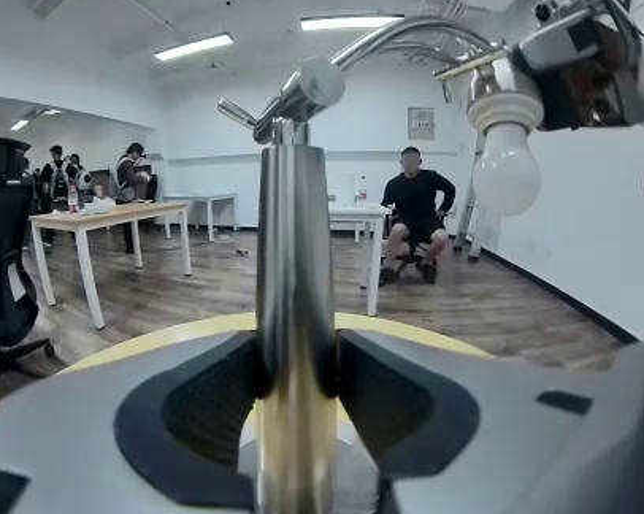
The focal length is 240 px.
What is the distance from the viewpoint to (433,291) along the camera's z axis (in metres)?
2.092

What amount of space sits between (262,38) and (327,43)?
102.0 cm

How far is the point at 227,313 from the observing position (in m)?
1.668

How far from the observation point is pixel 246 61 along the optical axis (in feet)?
10.202

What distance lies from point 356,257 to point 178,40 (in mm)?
4218

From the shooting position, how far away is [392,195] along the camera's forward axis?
227.9cm

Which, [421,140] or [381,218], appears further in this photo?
[421,140]

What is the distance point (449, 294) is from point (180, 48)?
4.135 m

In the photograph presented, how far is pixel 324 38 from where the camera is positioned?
2.668 m

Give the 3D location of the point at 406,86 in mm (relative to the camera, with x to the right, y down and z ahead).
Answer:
(1460, -2690, 3198)

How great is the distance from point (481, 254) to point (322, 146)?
285.4cm

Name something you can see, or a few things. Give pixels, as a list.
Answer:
- frosted white bulb (505, 164)

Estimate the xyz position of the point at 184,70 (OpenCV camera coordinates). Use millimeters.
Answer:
(-2501, -3373, 3121)

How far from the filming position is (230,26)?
88.70 inches

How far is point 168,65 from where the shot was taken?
9.512 ft

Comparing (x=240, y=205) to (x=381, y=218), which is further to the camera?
(x=240, y=205)

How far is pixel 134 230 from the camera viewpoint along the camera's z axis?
82.96 inches

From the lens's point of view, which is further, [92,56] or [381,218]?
[92,56]
